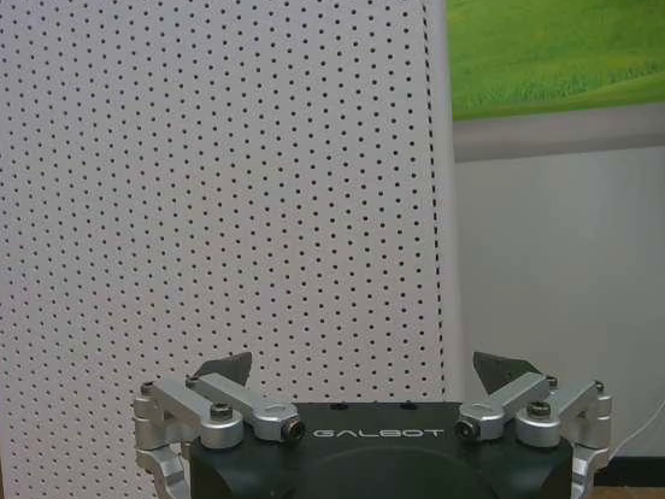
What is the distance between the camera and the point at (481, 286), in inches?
~39.8 in

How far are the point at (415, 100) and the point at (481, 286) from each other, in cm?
~62.0 cm

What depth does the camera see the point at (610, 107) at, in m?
~0.948 m

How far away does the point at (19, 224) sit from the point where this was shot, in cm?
~55.1 cm

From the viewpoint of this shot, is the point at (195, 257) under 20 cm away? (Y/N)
N

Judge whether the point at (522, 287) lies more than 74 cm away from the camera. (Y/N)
Y

